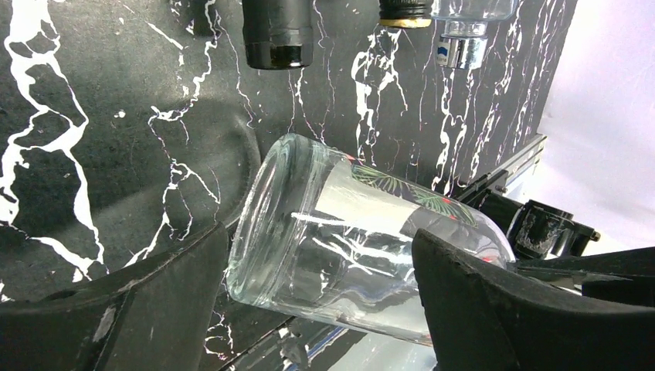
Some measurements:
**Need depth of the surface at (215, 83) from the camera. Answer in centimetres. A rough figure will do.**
Around 18cm.

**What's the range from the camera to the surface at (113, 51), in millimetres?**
The camera is 140mm from the surface at (113, 51).

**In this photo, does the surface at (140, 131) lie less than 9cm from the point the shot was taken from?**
no

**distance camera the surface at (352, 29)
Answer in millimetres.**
Roughly 228mm from the viewpoint.

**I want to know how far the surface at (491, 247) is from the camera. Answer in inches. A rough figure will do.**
Around 8in.

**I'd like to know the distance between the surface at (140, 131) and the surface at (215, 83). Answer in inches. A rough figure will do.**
My estimate is 2in.

